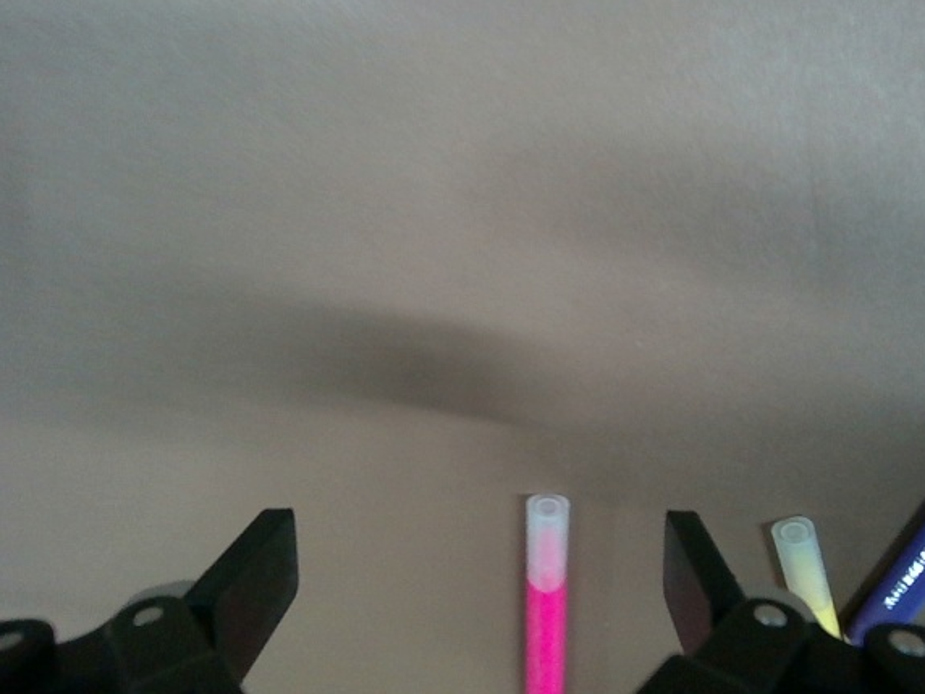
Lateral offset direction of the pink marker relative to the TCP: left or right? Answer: right
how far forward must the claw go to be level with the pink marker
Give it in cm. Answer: ~7.1 cm
